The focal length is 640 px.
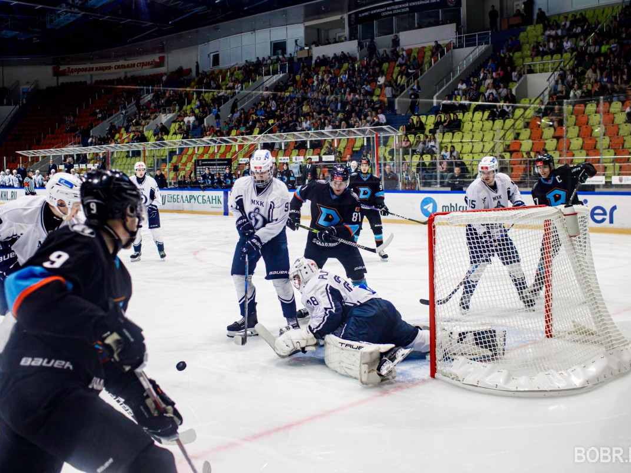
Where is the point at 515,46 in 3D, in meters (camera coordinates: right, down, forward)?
(5.46, -5.20, 17.56)

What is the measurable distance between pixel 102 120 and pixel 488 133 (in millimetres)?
21079

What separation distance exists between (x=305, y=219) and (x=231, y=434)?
12.1 metres

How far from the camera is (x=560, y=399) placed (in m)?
3.29

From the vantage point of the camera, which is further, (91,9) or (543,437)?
(91,9)

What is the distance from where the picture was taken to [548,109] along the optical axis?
39.0 ft

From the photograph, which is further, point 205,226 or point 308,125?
point 308,125

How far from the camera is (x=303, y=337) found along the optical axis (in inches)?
153

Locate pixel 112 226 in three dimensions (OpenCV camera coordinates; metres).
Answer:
(-0.55, -0.03, 1.72)

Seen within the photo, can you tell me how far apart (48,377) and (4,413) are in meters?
0.14

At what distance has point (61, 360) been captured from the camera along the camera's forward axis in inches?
63.4

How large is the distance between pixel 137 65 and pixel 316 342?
2893 cm

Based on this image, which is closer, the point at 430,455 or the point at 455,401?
the point at 430,455

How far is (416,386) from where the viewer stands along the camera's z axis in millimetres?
3510

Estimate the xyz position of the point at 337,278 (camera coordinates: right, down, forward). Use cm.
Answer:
(14, 25, 387)

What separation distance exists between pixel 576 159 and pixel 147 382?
10.7 m

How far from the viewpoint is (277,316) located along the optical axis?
5359 millimetres

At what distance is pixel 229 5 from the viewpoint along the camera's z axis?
881 inches

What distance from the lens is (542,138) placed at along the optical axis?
11.7 m

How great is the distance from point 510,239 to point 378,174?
29.8 feet

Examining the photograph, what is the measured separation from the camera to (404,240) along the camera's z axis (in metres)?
10.4

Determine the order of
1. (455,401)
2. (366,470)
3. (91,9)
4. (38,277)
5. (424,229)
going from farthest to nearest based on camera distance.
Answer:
(91,9) > (424,229) > (455,401) > (366,470) > (38,277)

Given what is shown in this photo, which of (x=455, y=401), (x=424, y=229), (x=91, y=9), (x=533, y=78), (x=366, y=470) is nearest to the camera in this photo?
(x=366, y=470)
